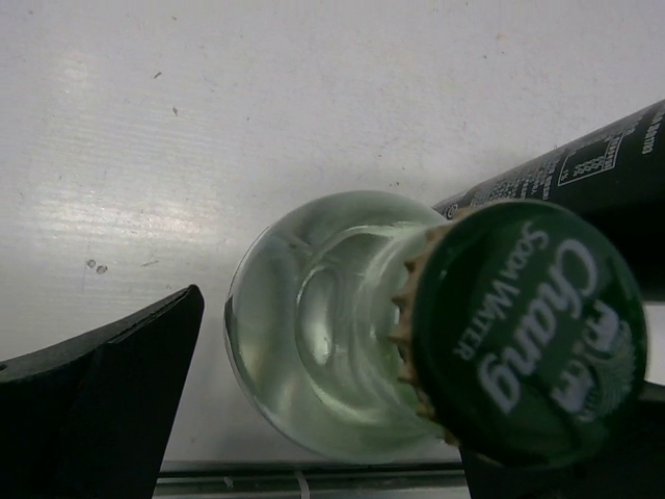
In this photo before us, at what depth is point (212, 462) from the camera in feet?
0.60

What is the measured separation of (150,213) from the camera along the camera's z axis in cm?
19.1

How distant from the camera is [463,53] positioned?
0.24 m

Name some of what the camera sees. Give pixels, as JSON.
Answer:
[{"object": "green-capped bottle", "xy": [323, 333]}]

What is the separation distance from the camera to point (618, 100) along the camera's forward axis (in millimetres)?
267

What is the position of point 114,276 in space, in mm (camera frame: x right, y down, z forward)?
(-98, 11, 183)

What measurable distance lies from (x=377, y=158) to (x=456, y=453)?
0.16 metres

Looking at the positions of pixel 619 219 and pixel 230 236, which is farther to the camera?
pixel 230 236

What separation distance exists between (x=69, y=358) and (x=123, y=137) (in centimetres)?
14.0

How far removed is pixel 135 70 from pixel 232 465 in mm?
194

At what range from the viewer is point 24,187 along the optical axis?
0.18 metres

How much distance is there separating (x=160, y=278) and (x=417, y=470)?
157mm

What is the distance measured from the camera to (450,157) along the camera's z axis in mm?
232

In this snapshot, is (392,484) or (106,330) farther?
(392,484)

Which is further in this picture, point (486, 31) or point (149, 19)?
point (486, 31)

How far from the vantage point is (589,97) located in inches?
10.32

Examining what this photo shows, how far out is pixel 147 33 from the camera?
0.20 metres

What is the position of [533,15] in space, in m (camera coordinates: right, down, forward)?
(0.132, -0.154, 0.261)
